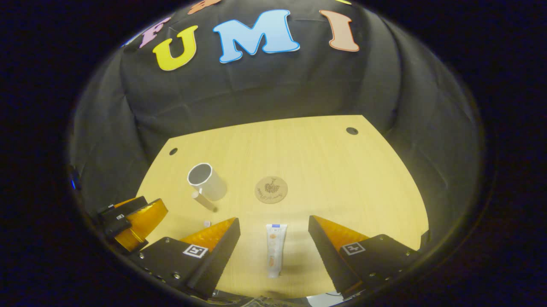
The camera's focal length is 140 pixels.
Depth of pixel (292, 98) from the viewer? Reply in plain English. Around 59.6 centimeters.
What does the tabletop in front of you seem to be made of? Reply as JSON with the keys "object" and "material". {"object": "tabletop", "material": "wood"}
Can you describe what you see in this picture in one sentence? A white mug, a round coaster and a white tube sit on a light wooden table in front of my gripper, with colourful letters on a dark cloth behind it.
Which is closer: pixel (248, 118), pixel (343, 86)? Reply in plain English. Closer: pixel (343, 86)
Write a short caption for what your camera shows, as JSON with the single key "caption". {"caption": "Gripper fingers reaching over a wooden table with a mug, a coaster and a tube"}
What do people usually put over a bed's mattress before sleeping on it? A fitted sheet
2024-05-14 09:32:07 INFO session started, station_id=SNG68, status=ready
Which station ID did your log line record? The log line recorded station ID SNG68.
Which is farther out, pixel (284, 189) or pixel (357, 87)? Reply in plain English. That's pixel (357, 87).
depth from camera for the white toothpaste tube at (274, 249)
Reply in plain English. Roughly 24.8 centimeters from the viewpoint.
